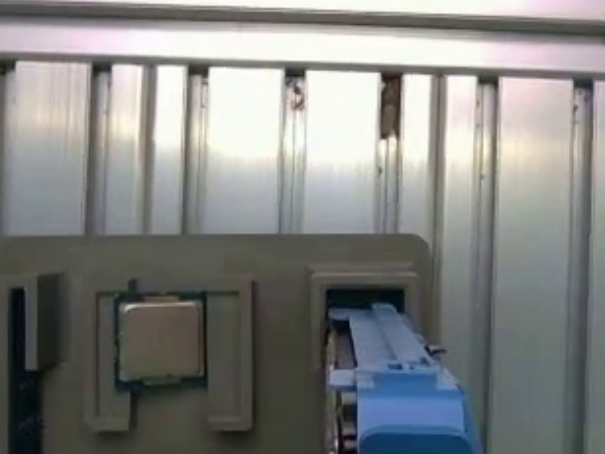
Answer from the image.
Question: How wide is the processor chip, for grasping purposes?
Answer: 3.2 centimetres

Question: Looking at this photo, what's the depth of the processor chip?
Answer: 30.2 centimetres

